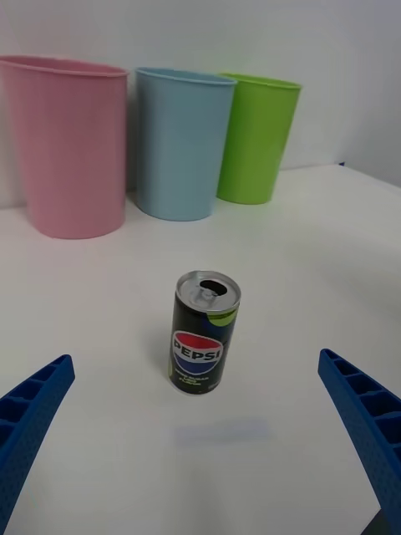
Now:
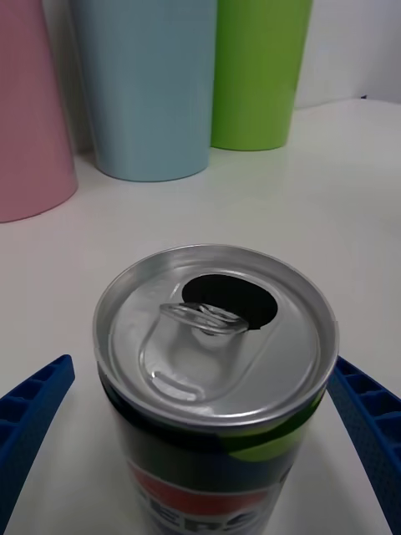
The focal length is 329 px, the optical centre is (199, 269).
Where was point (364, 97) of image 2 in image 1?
[342, 163]
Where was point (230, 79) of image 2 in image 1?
[234, 156]
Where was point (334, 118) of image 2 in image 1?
[312, 181]
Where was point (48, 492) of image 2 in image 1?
[129, 366]
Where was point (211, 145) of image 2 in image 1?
[217, 195]
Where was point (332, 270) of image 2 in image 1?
[276, 290]
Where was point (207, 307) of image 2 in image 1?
[207, 289]
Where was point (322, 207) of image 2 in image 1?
[282, 251]
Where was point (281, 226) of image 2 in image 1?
[253, 261]
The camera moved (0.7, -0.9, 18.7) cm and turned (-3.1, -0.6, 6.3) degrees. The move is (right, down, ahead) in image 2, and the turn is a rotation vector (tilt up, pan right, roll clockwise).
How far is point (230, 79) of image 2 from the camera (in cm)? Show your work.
In image 1: (234, 156)
Lens distortion: small
Corrected for the turn = (234, 156) rotated by (3.1, 0.6, -6.3) degrees = (224, 132)
Parallax in y = 132 − 79 = 53 px
Pixels from centre = 132 − 269 = -137 px
Depth = (focal length × move down − pixels from centre × move ahead) ÷ parallax = (329 × (-0.9) − (-137) × 18.7) ÷ 53 = (-296.1 − (-2561.9)) ÷ 53 = 2265.8 ÷ 53 = 42.8 cm
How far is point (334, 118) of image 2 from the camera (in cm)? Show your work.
In image 1: (312, 181)
Lens distortion: small
Corrected for the turn = (312, 181) rotated by (3.1, 0.6, -6.3) degrees = (306, 149)
Parallax in y = 149 − 118 = 31 px
Pixels from centre = 149 − 269 = -120 px
Depth = (focal length × move down − pixels from centre × move ahead) ÷ parallax = (329 × (-0.9) − (-120) × 18.7) ÷ 31 = (-296.1 − (-2244)) ÷ 31 = 1947.9 ÷ 31 = 62.8 cm
